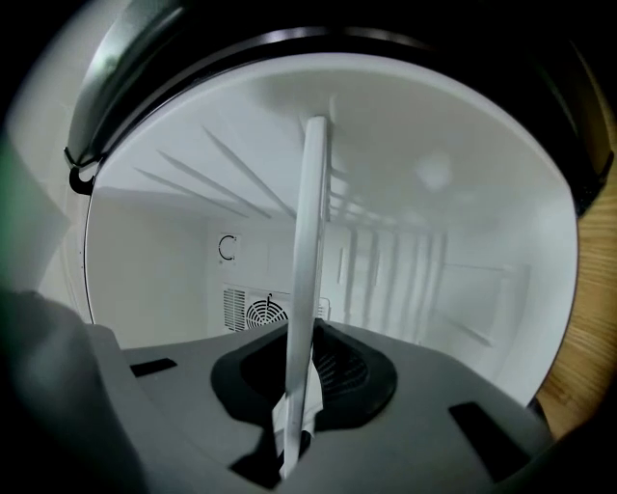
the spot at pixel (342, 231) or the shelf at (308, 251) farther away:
spot at pixel (342, 231)
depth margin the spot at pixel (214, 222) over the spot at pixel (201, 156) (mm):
161
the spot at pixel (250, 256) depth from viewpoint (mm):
237
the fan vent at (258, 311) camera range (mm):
228
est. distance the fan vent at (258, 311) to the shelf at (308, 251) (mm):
212
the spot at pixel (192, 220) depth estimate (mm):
201
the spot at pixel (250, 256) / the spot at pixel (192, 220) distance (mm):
116
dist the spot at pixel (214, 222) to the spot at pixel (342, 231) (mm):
229
